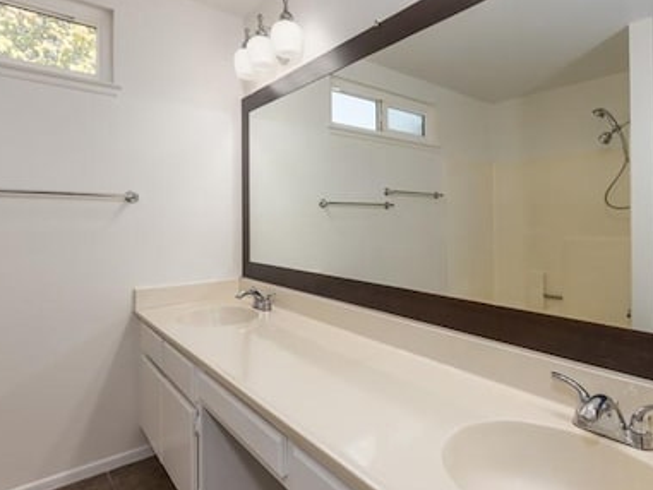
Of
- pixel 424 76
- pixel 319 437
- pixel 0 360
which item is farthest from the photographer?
pixel 0 360

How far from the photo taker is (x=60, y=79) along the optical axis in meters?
1.81

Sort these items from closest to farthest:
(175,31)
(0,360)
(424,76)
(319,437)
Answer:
(319,437)
(424,76)
(0,360)
(175,31)

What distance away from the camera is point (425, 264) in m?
1.36

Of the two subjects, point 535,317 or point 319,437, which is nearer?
point 319,437

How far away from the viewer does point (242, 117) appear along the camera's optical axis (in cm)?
232

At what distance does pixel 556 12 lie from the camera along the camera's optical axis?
1.01 metres

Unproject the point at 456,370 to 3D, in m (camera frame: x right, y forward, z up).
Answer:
(0.39, 1.20, -0.37)

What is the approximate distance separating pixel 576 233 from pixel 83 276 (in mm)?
2017

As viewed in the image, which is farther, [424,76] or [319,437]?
[424,76]

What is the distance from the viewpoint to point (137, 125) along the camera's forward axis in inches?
79.3

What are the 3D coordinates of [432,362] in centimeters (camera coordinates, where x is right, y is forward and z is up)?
(34, 127, -37)

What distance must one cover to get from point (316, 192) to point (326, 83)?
0.50 metres

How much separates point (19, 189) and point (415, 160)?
1.68m

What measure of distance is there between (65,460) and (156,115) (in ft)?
5.64

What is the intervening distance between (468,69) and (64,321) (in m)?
2.01

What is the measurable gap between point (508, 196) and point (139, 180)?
1.73 m

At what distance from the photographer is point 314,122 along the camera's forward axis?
186 centimetres

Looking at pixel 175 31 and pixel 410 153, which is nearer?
pixel 410 153

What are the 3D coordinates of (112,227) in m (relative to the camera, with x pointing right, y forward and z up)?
(-1.05, 1.97, 0.09)

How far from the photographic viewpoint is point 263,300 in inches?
80.4

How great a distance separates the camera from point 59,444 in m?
1.90

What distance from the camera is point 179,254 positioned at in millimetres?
2173
